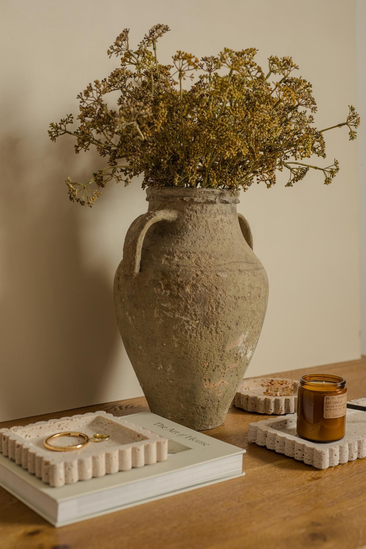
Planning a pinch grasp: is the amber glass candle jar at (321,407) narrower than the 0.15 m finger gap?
Yes
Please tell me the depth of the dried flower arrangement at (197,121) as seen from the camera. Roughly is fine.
132 cm
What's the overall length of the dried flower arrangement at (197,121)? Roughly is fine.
46 cm
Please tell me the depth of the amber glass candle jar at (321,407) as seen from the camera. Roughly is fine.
120 cm
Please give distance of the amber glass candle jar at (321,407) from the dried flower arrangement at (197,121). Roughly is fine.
47 cm
